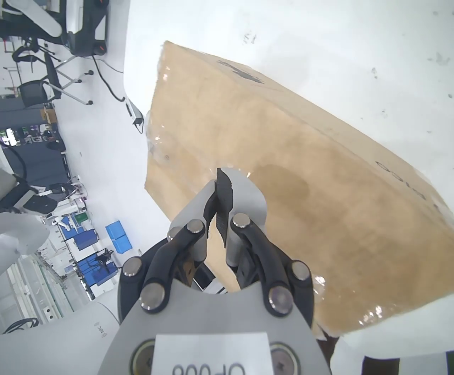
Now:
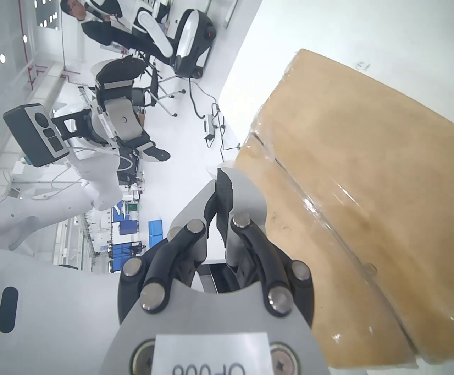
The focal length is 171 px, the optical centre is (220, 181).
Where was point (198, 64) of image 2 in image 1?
[97, 37]
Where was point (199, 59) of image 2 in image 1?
[96, 32]
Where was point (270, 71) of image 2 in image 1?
hidden
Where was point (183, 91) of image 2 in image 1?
[91, 72]
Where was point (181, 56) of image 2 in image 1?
[73, 32]
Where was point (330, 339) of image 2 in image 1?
hidden
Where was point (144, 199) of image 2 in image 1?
[91, 205]
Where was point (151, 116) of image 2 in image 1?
[62, 109]
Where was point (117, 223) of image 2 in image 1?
[72, 240]
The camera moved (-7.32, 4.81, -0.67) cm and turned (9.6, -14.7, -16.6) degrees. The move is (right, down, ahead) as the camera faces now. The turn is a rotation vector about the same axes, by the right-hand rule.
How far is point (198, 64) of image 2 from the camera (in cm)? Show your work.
In image 1: (97, 37)
Lens distortion: too large to triangulate
Estimated depth ≈ 198.3 cm
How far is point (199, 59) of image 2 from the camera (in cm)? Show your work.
In image 1: (96, 32)
Lens distortion: too large to triangulate
Estimated depth ≈ 195.5 cm
